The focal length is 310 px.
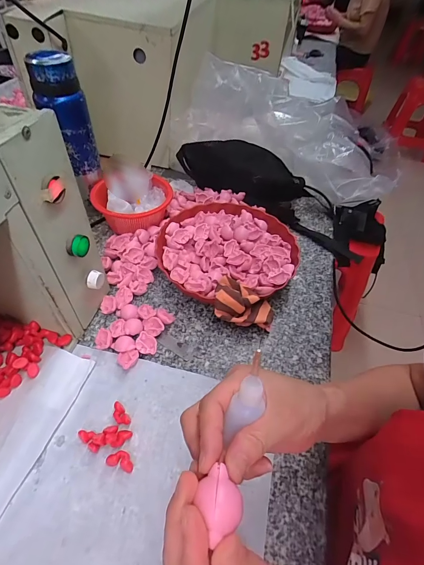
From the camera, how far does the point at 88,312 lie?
461 mm

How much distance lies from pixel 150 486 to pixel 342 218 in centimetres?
95.6

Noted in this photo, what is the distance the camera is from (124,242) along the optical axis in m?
0.57

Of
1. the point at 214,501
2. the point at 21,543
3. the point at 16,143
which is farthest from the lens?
the point at 21,543

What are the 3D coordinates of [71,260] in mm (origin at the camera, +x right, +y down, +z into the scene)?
(-179, -29, 394)

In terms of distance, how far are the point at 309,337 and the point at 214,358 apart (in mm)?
154

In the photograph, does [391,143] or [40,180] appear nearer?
[40,180]

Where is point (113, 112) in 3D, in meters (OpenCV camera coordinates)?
(-0.247, -0.429, 0.777)

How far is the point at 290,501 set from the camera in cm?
34.1

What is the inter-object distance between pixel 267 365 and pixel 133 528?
24.6 cm

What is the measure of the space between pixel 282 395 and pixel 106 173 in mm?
531

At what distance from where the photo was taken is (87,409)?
0.39 metres

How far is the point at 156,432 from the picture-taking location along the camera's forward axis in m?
0.38

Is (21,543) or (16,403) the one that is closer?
(21,543)

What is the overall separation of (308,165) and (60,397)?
2.155 ft

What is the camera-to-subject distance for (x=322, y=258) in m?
0.60

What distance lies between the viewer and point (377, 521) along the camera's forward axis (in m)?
0.22

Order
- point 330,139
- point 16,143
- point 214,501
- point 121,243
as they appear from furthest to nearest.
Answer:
point 330,139
point 121,243
point 16,143
point 214,501

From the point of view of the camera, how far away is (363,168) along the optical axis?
74.5 centimetres

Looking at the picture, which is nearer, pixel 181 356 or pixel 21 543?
pixel 21 543

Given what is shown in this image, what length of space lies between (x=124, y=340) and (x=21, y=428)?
0.16 m

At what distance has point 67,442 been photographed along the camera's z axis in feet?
1.21

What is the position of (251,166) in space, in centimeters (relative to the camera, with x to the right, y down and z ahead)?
(8.3, -24.5, 64.8)
